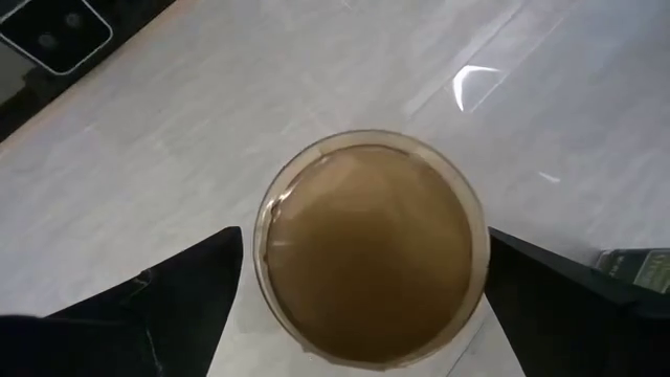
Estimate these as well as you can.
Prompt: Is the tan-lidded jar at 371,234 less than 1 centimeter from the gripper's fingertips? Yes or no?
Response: no

